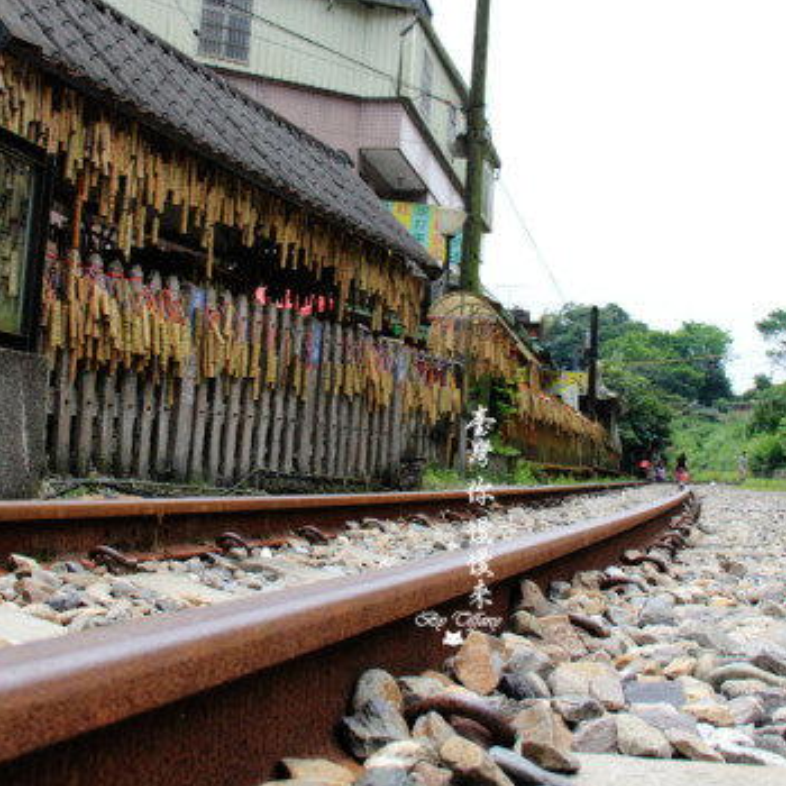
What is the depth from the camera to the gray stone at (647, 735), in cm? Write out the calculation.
Opposite edges: (617, 744), (670, 744)
Real size across the view ≈ 11.6 cm
Size in the image = 670 - 617 = 53 px
Focal length ≈ 1110 px
Distance from the camera = focal length × real size / size in the image = 1110 × 11.6 / 53 = 242.9 cm
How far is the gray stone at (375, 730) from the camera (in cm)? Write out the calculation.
Opposite edges: (343, 745), (403, 716)
Real size across the view ≈ 13.3 cm
Size in the image = √((403 - 343)² + (745 - 716)²) = 67 px
Distance from the camera = focal length × real size / size in the image = 1110 × 13.3 / 67 = 220.3 cm
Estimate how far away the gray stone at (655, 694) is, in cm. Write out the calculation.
Opposite edges: (623, 688), (686, 696)
Real size across the view ≈ 16.4 cm
Size in the image = √((686 - 623)² + (696 - 688)²) = 64 px
Distance from the camera = focal length × real size / size in the image = 1110 × 16.4 / 64 = 284.4 cm
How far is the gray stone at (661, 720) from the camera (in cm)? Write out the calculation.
Opposite edges: (636, 705), (697, 734)
Real size across the view ≈ 15.9 cm
Size in the image = √((697 - 636)² + (734 - 705)²) = 68 px
Distance from the camera = focal length × real size / size in the image = 1110 × 15.9 / 68 = 259.5 cm
